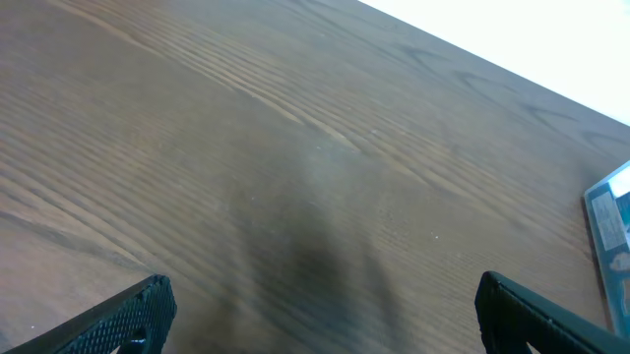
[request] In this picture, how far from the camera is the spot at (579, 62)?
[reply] 0.500m
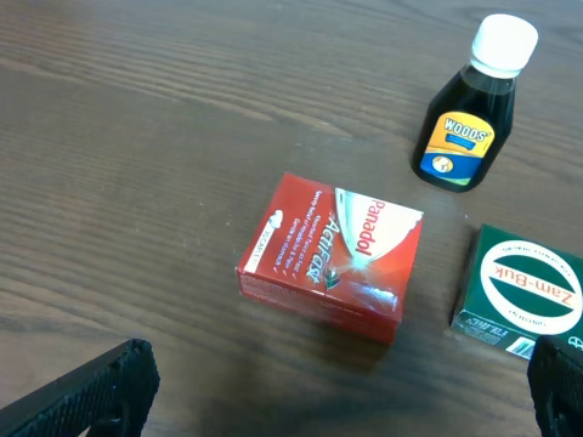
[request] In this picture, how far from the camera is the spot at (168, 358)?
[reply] 0.206m
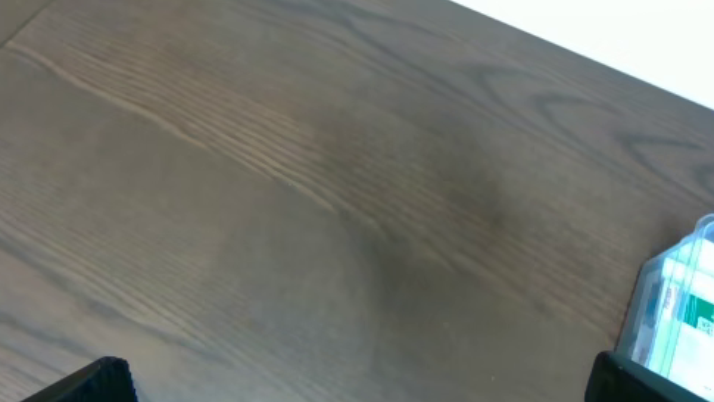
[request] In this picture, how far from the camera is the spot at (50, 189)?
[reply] 0.498m
